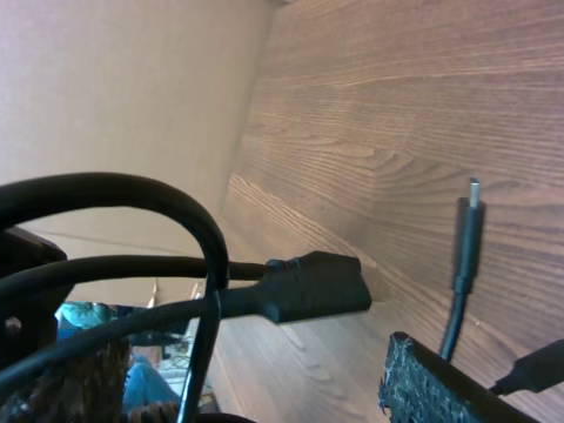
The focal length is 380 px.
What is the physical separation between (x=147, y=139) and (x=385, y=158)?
0.58 m

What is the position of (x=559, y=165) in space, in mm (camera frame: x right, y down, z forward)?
(213, -36, 303)

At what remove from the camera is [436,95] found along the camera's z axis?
1.370 ft

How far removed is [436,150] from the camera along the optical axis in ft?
1.33

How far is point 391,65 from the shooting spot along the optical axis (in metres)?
0.49

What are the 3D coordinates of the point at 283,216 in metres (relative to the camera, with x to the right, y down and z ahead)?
(0.002, 0.009, 0.658)

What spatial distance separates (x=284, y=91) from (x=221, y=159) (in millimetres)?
257

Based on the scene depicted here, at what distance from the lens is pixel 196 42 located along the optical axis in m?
0.83

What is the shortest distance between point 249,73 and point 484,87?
2.028ft

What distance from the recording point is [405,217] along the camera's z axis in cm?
42.5

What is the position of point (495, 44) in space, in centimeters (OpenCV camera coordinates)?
(20.0, -15.8, 36.8)

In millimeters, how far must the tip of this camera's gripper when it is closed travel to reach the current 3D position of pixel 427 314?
328

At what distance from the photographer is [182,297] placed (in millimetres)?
962

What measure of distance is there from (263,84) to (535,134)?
613 mm

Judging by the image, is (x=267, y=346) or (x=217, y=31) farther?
(x=217, y=31)

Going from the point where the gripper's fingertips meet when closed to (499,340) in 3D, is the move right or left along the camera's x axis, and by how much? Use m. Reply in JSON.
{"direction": "right", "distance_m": 0.182}

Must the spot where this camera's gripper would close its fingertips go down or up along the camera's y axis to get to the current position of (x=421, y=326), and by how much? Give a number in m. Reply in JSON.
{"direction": "down", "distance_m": 0.079}

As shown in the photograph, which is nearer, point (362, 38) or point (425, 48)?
point (425, 48)

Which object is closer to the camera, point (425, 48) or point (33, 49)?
point (425, 48)

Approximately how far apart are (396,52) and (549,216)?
27.9cm

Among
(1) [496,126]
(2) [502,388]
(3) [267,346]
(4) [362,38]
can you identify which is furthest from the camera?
(3) [267,346]

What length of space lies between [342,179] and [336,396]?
0.914 feet

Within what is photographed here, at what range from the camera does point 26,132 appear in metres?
0.75

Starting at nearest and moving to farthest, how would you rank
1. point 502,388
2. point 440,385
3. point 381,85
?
point 440,385, point 502,388, point 381,85

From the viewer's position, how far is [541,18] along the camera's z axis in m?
0.34

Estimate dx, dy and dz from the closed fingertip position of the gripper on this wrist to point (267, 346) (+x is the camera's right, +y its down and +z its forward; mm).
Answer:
(-19, 188, 537)

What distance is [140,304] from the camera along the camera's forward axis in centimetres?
92.7
